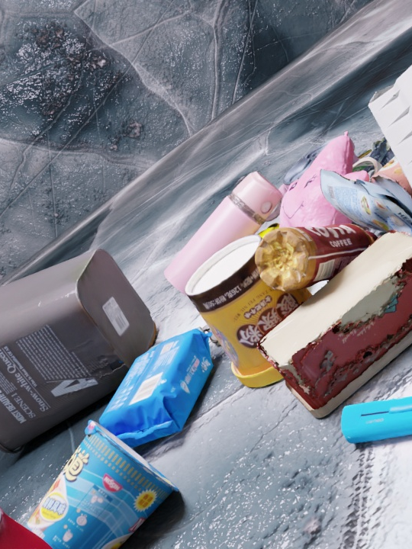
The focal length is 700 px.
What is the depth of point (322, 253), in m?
0.656
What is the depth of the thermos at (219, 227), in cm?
100.7
